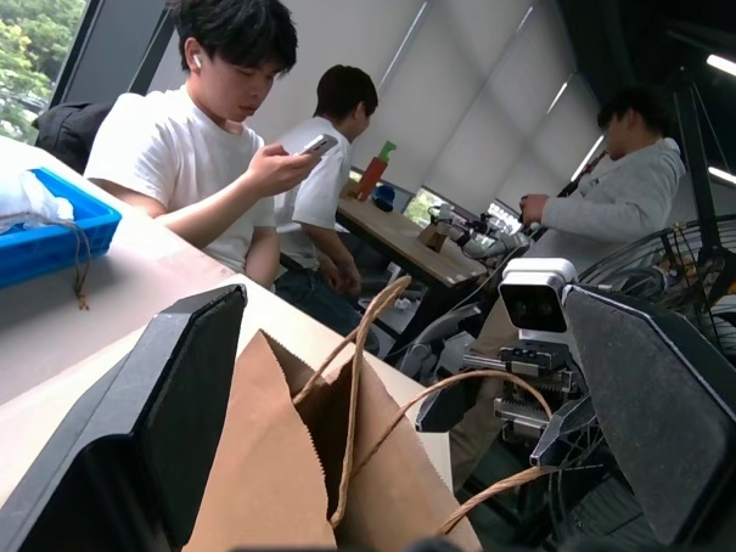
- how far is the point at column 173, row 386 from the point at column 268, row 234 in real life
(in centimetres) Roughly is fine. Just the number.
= 111
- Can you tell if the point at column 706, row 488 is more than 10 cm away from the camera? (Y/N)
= N
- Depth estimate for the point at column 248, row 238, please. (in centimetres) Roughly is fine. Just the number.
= 109
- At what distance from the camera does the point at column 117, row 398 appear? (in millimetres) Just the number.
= 64
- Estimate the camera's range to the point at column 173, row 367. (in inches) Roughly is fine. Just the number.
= 3
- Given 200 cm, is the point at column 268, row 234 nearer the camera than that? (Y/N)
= Y
